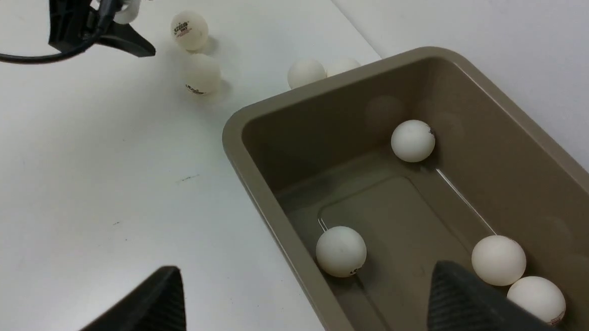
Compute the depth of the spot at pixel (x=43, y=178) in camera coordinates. 42.9 centimetres
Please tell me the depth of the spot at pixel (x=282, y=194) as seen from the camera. 43.3 centimetres
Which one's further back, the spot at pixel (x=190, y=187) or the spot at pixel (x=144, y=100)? the spot at pixel (x=144, y=100)
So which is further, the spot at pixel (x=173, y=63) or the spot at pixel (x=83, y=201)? the spot at pixel (x=173, y=63)
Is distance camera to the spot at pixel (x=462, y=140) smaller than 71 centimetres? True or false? true
